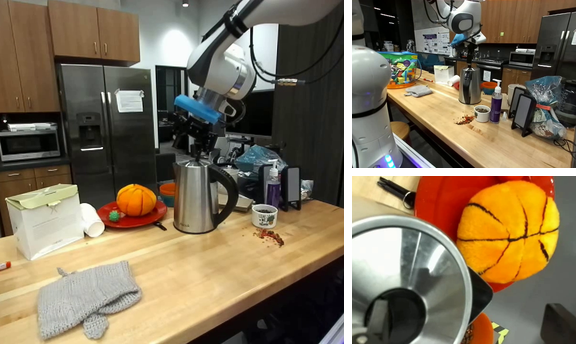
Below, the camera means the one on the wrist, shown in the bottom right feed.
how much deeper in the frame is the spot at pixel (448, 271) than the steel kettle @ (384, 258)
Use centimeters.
2.7 cm
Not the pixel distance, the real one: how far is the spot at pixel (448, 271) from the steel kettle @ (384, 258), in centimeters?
4.4 cm
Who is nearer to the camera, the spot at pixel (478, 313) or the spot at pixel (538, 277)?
The spot at pixel (478, 313)
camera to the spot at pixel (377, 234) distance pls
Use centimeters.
14.9 cm
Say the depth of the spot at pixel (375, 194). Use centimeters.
36.0 cm
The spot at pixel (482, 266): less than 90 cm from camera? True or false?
True
